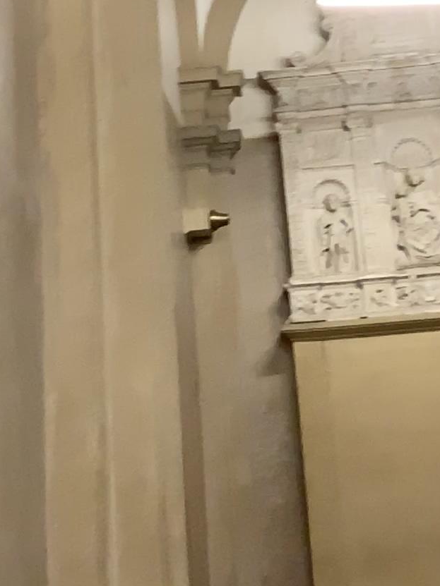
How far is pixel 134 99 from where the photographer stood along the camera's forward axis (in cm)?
424

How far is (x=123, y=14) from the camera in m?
4.27

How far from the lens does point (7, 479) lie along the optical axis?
3.49 m

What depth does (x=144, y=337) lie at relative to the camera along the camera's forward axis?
13.4ft

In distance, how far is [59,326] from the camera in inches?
154

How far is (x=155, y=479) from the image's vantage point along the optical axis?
4068 mm
